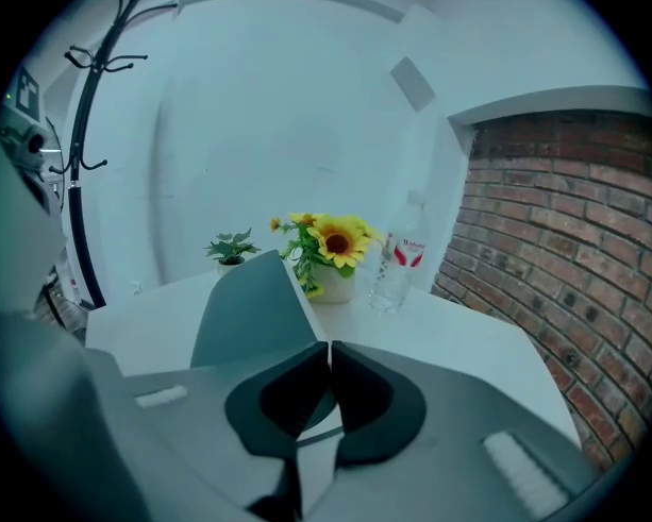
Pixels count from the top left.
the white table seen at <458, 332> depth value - 26.3 cm.
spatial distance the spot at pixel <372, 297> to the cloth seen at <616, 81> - No cloth visible.
